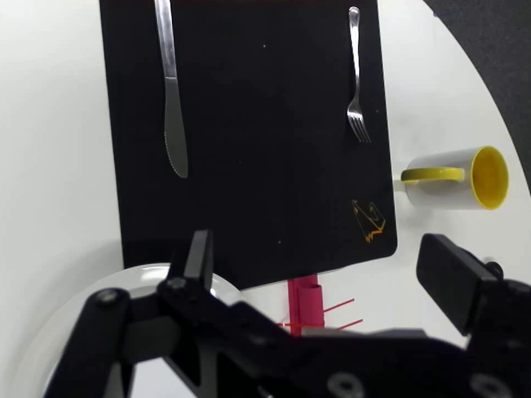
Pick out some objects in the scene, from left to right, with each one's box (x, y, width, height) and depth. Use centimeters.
1. white plate: [9, 264, 234, 134]; 37.4 cm
2. black placemat: [101, 0, 296, 289]; 44.7 cm
3. silver knife: [155, 0, 33, 178]; 38.6 cm
4. red plastic object: [288, 275, 36, 61]; 44.0 cm
5. silver fork: [347, 7, 24, 136]; 50.0 cm
6. white and yellow mug: [401, 146, 108, 64]; 52.7 cm

